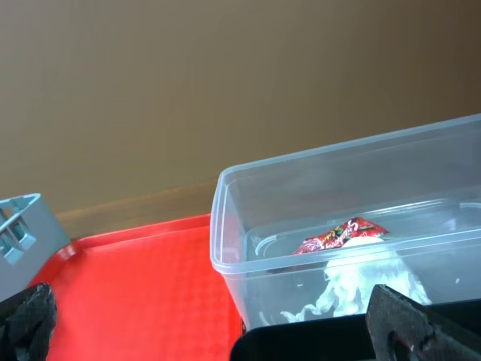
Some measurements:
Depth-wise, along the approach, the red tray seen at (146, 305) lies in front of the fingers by 20.4 cm.
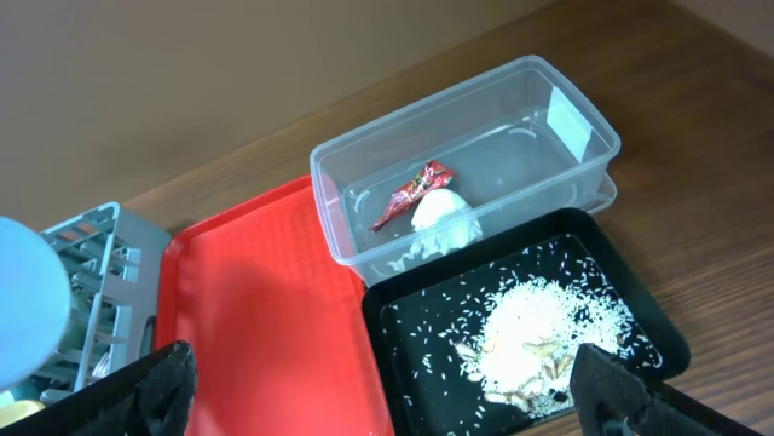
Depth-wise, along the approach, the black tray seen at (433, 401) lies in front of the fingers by 21.4 cm.
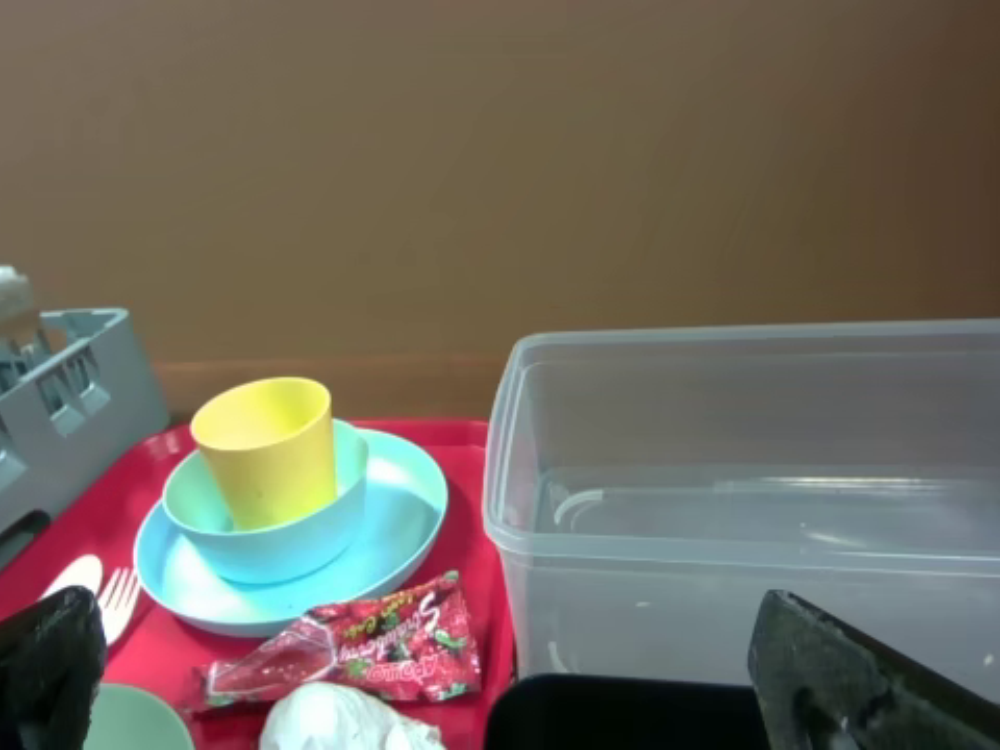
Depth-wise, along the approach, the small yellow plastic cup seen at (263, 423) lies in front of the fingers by 25.7 cm.
